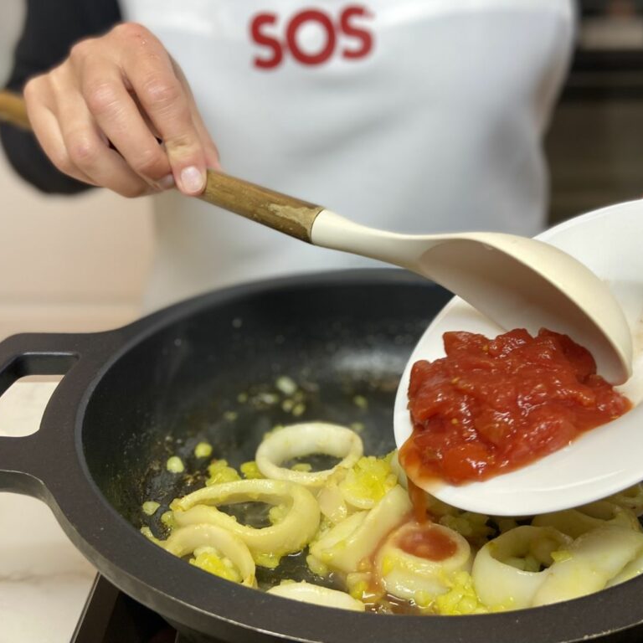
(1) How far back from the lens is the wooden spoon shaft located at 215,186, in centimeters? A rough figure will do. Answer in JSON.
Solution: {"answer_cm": 55}
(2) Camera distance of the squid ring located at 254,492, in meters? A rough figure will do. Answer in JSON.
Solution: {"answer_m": 0.55}
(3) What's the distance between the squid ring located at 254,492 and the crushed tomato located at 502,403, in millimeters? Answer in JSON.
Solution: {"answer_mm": 120}
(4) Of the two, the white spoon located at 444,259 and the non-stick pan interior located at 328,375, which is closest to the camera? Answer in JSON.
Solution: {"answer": "white spoon"}
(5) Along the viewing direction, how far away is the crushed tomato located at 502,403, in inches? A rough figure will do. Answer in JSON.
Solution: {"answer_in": 19}
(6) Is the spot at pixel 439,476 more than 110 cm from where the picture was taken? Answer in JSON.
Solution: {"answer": false}
